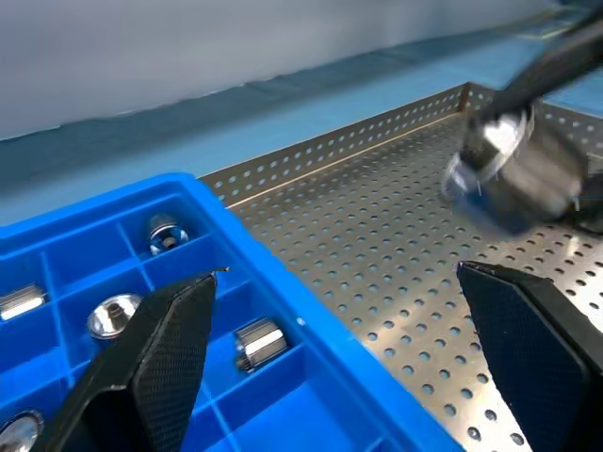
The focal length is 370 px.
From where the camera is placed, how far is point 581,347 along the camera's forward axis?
60mm

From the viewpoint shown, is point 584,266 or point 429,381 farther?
point 584,266

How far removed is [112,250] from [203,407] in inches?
5.89

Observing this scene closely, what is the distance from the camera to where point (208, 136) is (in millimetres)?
461

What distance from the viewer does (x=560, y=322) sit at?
65 mm

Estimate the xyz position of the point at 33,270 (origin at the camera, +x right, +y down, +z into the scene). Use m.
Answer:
(-0.174, 0.025, 0.236)

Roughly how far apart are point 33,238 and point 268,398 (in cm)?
18.0

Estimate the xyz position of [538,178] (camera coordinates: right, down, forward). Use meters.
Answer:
(0.101, -0.023, 0.153)

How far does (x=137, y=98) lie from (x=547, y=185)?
539 millimetres

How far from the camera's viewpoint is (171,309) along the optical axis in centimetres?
7.5

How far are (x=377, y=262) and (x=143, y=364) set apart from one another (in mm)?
239

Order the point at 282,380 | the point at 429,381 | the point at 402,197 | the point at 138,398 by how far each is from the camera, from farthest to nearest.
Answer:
1. the point at 402,197
2. the point at 429,381
3. the point at 282,380
4. the point at 138,398

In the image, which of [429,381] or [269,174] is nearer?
[429,381]

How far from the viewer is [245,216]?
33.4 cm

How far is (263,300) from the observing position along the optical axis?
0.199m

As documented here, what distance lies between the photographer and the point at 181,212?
0.271 meters

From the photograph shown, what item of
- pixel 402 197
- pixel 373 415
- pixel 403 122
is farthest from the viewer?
pixel 403 122

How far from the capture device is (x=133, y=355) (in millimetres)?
63

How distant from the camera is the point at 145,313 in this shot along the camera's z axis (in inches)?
2.95

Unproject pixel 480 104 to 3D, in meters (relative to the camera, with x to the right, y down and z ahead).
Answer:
(0.238, -0.169, 0.476)

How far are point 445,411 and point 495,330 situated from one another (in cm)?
14.0

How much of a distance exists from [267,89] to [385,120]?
0.242m

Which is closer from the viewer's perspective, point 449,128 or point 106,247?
point 106,247
